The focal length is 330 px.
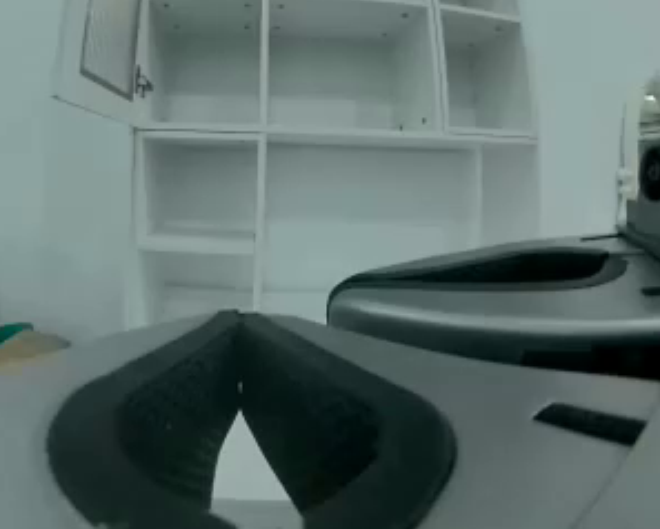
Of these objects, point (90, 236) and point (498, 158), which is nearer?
point (90, 236)

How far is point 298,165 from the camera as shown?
35.44 inches

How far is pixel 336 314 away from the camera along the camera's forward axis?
10.2cm

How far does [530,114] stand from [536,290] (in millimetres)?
932

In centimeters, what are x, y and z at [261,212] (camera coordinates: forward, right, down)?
(68.9, -14.1, -10.5)

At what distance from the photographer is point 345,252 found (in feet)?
3.27

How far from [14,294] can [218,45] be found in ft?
3.40

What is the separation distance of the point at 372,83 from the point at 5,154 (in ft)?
3.88

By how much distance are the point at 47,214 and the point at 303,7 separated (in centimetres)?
95.7

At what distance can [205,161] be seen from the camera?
83.0 centimetres

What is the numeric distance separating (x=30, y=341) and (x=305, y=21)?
115.9cm

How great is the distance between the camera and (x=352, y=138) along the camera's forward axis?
72.9cm

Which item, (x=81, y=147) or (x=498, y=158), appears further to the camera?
(x=498, y=158)

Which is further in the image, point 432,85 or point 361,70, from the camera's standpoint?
point 361,70

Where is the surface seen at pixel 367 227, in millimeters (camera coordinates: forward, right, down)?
(996, 110, -102)

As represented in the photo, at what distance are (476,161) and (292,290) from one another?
0.69 m

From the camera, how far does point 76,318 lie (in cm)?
89.3

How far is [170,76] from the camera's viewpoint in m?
0.73

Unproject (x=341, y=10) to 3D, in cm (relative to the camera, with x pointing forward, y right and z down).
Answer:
(65.9, 5.9, -59.1)

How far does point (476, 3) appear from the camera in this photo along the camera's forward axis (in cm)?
83.5

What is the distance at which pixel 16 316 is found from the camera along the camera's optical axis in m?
0.83
